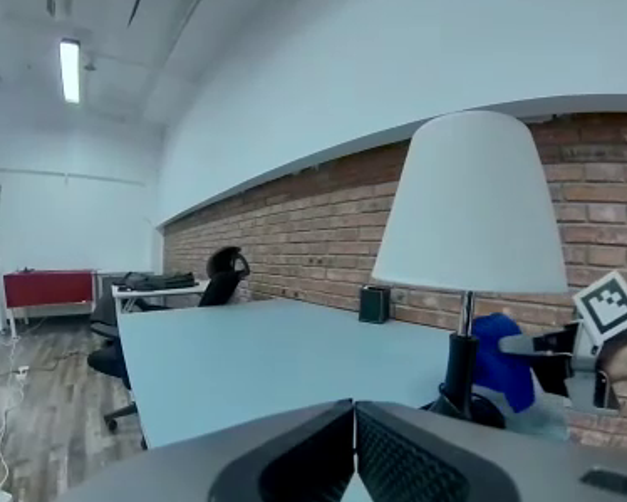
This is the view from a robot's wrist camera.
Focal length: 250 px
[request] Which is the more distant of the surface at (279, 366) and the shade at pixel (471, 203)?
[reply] The surface at (279, 366)
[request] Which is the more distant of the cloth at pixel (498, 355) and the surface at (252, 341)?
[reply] The surface at (252, 341)
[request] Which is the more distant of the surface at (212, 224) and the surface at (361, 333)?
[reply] The surface at (212, 224)
